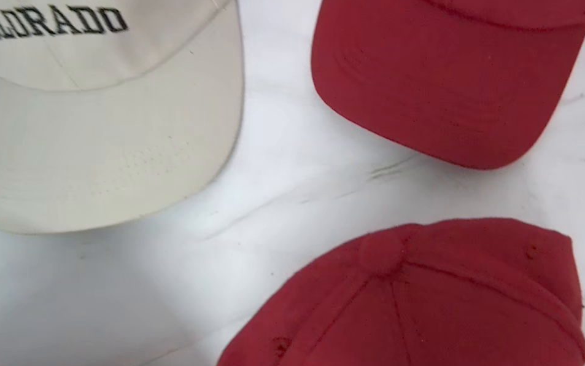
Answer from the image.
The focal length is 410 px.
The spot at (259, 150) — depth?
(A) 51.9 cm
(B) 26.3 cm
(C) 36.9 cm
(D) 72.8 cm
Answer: (B)
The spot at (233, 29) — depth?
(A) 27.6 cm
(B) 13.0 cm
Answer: (A)
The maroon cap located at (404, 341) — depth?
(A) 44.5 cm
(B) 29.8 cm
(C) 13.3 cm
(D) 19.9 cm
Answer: (C)
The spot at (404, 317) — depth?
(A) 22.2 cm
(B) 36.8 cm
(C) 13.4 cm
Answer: (C)
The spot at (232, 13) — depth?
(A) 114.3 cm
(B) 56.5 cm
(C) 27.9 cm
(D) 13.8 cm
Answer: (C)
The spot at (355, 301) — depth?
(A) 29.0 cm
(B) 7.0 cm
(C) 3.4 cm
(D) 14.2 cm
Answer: (D)
